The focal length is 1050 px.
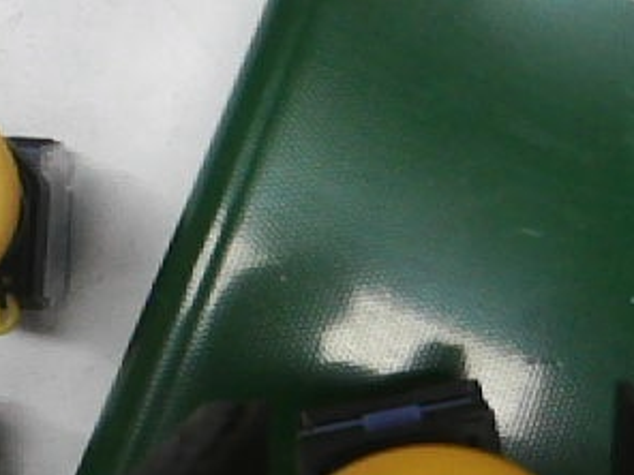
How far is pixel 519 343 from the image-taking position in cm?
18.4

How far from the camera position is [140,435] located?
0.181 m

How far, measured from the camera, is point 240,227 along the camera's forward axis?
184mm

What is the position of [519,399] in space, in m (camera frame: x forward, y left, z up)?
(0.183, -0.036, -0.029)

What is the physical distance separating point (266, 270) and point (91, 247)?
81 millimetres

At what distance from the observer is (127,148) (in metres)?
0.253

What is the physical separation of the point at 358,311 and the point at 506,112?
0.044 meters

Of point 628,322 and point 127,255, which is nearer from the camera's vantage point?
point 628,322

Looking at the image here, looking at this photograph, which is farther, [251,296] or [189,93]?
[189,93]

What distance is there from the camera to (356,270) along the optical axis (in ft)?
0.601

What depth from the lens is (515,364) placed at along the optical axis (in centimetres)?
18.3

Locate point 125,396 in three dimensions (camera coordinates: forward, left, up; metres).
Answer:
(0.185, 0.032, -0.027)

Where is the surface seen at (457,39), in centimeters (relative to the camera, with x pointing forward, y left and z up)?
(18.6, -2.5, 3.5)

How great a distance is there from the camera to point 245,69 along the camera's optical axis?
0.192 meters

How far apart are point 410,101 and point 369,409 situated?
0.068 metres

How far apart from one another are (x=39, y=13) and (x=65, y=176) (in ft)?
0.139

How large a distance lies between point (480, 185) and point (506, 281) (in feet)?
0.058

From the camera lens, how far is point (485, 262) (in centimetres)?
18.4

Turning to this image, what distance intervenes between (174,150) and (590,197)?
4.24 inches

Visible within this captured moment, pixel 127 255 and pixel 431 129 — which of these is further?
pixel 127 255

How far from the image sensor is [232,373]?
181 mm
